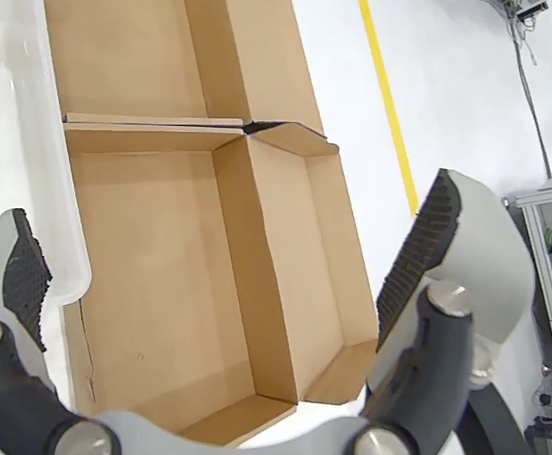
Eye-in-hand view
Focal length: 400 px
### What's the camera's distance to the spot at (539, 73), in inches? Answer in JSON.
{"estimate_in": 154.6}

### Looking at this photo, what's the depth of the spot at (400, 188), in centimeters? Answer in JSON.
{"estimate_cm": 211.7}

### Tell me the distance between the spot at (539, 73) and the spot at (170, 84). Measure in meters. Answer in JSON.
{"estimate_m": 4.605}

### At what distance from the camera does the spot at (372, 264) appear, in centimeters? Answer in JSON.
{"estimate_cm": 186.4}

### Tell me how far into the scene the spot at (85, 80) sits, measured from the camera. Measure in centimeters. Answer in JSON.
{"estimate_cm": 40.5}

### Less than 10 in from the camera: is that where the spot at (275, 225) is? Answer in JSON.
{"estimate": false}

